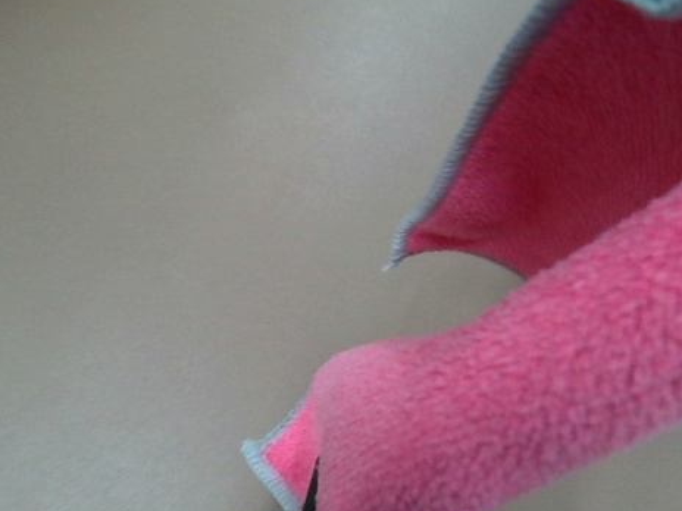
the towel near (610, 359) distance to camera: 89mm.
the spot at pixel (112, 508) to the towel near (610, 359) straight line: 273mm.
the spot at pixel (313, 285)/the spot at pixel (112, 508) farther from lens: The spot at pixel (313, 285).
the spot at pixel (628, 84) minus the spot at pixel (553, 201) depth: -53mm.
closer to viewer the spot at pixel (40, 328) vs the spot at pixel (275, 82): The spot at pixel (40, 328).
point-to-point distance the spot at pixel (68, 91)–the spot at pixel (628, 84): 363mm.
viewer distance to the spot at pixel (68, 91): 390mm.
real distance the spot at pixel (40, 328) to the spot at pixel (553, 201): 275mm.
